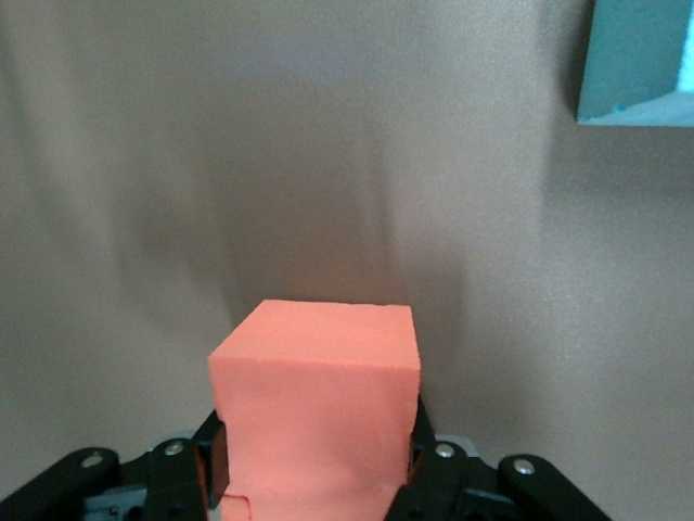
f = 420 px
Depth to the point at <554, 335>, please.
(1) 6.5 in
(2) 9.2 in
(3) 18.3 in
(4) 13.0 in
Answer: 1
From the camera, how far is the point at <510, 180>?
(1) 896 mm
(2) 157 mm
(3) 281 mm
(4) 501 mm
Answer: 2
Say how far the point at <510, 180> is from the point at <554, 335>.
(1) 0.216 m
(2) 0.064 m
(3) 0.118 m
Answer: 2
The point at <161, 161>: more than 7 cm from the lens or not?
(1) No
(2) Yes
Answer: 2
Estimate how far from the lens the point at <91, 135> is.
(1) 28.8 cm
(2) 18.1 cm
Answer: 2
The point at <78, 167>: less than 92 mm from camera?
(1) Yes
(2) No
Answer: 2
